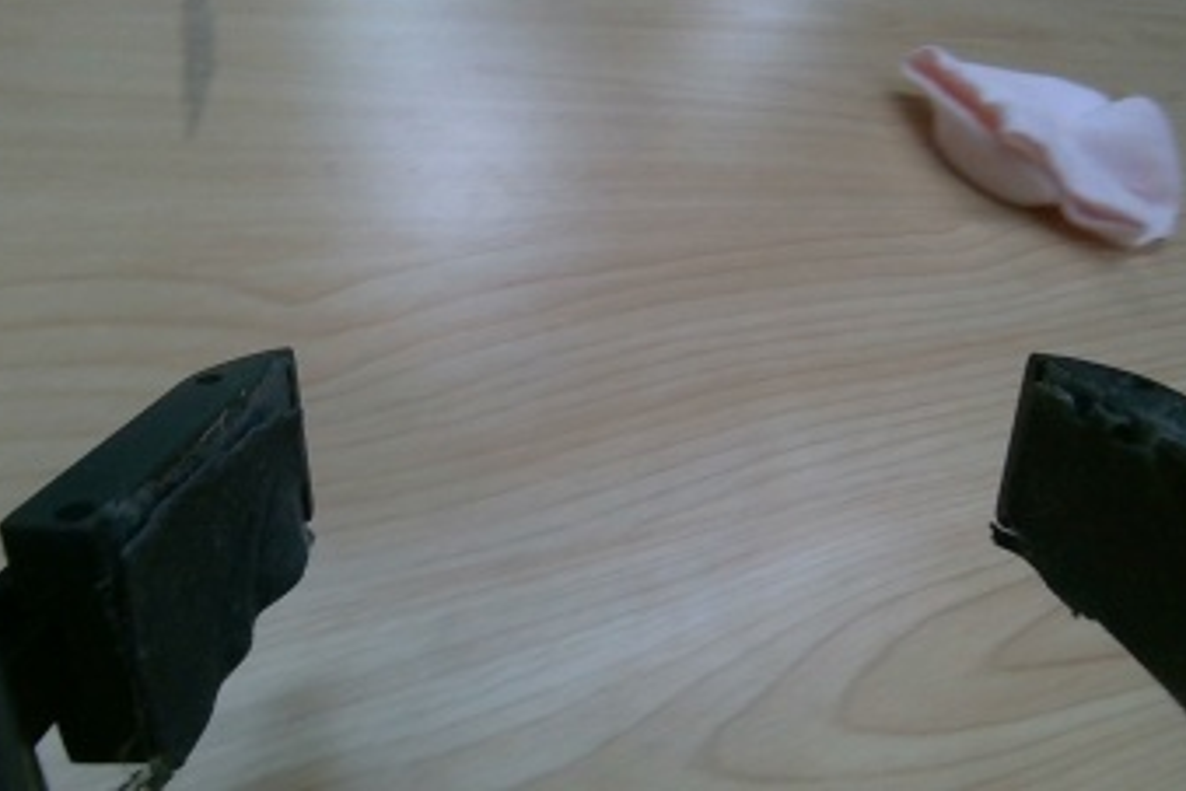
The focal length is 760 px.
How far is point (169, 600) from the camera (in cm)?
6.5
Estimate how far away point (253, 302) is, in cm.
17.1
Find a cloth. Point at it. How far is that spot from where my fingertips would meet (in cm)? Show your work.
Where the fingertips would meet: pixel (642, 421), depth: about 11.4 cm
Cloth: pixel (1054, 145), depth: about 26.3 cm
Ahead = object depth - fingertip depth = 26.3 - 11.4 = 14.9 cm
Right of the fingertips: about 15.7 cm
Down from the fingertips: about -8.6 cm
Distance = sqrt(ahead^2 + right^2 + down^2) = sqrt(14.9^2 + 15.7^2 + (-8.6)^2) = 23.3 cm
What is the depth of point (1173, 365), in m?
0.24
